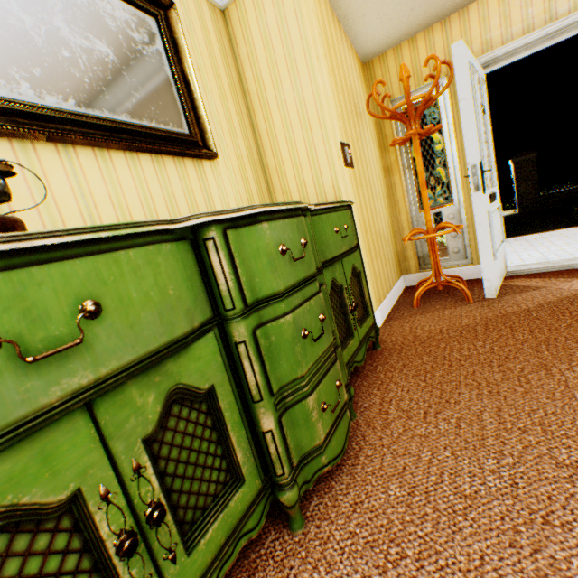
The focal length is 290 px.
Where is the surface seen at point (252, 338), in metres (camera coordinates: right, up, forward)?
(-0.12, -0.16, 0.97)

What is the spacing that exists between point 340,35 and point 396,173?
61.3 inches

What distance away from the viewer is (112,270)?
658 millimetres

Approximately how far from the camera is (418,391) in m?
1.71

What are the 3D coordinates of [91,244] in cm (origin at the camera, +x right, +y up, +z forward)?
(-44, 10, 64)

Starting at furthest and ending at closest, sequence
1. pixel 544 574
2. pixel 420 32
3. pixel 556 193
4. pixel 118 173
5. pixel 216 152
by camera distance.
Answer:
pixel 556 193, pixel 420 32, pixel 216 152, pixel 118 173, pixel 544 574

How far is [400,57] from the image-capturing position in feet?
10.8

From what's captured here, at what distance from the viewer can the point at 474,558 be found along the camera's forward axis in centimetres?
87

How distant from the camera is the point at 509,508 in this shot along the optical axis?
0.98m

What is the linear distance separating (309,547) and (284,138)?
263 cm

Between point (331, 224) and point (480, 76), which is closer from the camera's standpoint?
point (331, 224)

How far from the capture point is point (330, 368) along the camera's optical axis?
129 cm

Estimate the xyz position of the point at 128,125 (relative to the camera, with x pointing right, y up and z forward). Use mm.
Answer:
(-869, 888, 1566)

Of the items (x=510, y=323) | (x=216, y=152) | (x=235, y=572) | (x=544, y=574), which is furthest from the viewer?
(x=510, y=323)

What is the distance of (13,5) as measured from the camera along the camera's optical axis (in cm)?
123

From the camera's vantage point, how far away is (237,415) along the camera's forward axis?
97 cm

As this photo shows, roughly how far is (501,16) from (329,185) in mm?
2515

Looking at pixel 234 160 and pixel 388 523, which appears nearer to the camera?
pixel 388 523

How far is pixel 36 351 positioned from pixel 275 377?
68 cm

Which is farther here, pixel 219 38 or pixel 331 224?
pixel 219 38

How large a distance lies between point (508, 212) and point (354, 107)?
1519cm

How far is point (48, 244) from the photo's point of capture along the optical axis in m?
0.56

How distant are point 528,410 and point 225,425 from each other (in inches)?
55.7
